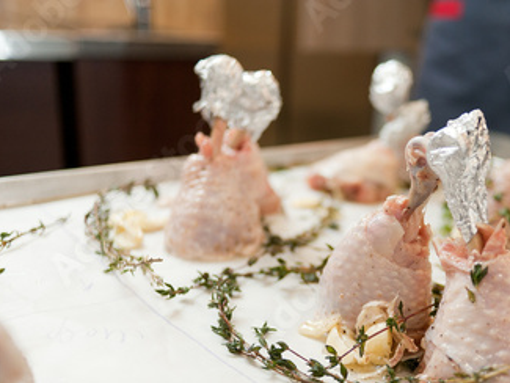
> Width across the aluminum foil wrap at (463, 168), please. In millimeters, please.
23 millimeters
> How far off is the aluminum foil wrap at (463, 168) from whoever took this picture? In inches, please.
15.0 inches
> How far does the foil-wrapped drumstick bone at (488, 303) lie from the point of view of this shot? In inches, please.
15.0 inches
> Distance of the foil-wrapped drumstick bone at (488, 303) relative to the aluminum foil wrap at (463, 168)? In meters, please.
0.056 meters
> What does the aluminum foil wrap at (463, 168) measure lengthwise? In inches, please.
2.0 inches
